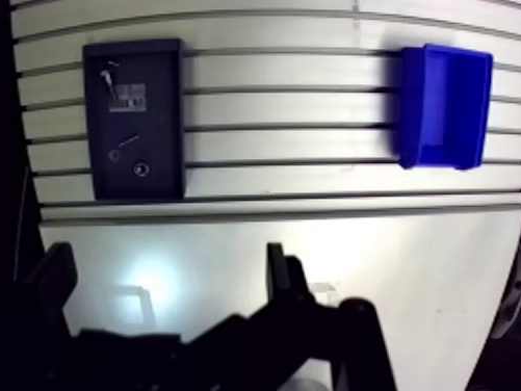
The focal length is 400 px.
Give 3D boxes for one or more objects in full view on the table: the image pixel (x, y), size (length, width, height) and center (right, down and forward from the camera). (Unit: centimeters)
dark gray tray: [133, 90], [21.1, 12.9, 3.1], [-16.2, -9.3, 48.9] cm
blue plastic bin: [445, 93], [16.5, 11.2, 7.3], [24.2, -11.8, 48.1] cm

